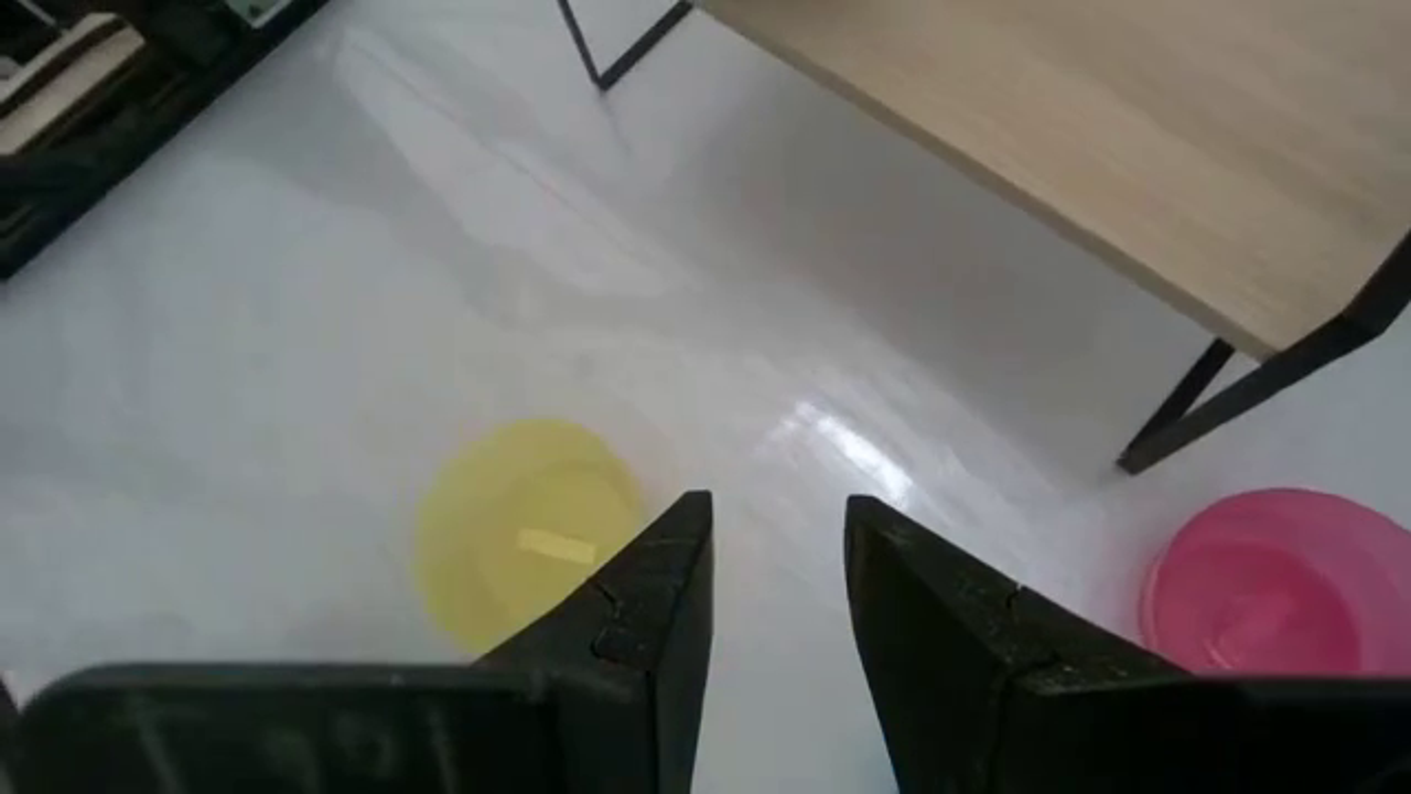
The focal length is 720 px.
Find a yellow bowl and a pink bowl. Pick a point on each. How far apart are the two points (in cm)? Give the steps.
Yellow bowl: at (532, 506), depth ≈ 40.3 cm
Pink bowl: at (1275, 594), depth ≈ 32.9 cm
Difference across the image ≈ 36.3 cm
Depth difference = 40.3 - 32.9 = 7.4 cm
Distance = √(difference across the image² + depth difference²) = √(36.3² + 7.4²) = 37.0 cm
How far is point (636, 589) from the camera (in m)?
0.074
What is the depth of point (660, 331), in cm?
43.6
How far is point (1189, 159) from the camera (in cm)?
25.2
